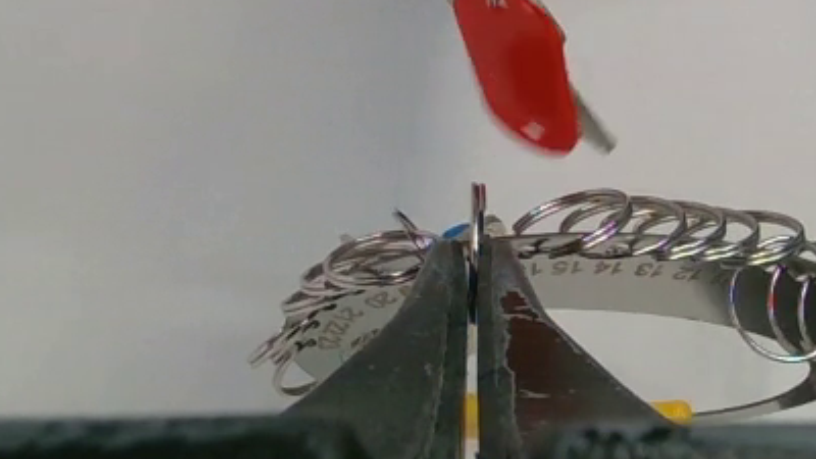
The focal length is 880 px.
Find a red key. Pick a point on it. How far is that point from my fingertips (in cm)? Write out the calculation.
Where the fingertips would meet: pixel (473, 264), depth ~ 14.9 cm
Red key: pixel (513, 33), depth ~ 16.4 cm
Forward = object depth - fingertip depth = 16.4 - 14.9 = 1.5 cm
Right of the fingertips ~ 0.7 cm
Down from the fingertips ~ -4.1 cm
Total distance = sqrt(forward**2 + right**2 + down**2) = sqrt(1.5**2 + 0.7**2 + (-4.1)**2) = 4.4 cm
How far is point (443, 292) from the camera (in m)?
0.116
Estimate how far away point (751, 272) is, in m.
0.162
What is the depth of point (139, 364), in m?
0.351
